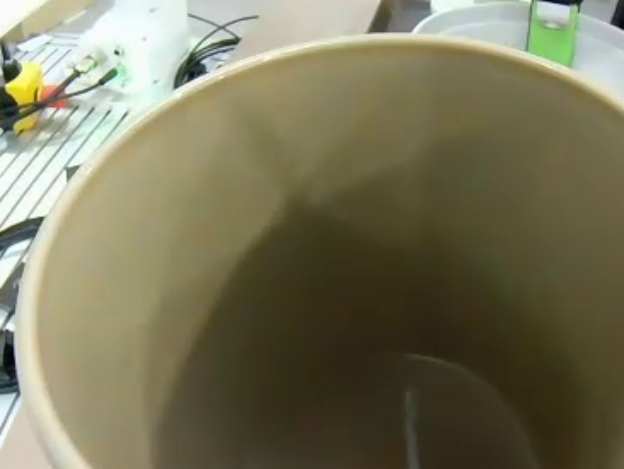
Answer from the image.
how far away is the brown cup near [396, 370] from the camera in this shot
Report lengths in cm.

I'd estimate 16.1 cm.

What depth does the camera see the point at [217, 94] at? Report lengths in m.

I'd say 0.114 m.

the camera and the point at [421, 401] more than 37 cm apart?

No

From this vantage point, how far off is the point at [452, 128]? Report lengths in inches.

4.8 in or so.

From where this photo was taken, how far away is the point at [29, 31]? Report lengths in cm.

Depth: 265.6 cm.

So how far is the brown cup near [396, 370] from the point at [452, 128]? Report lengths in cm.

Approximately 7.1 cm.

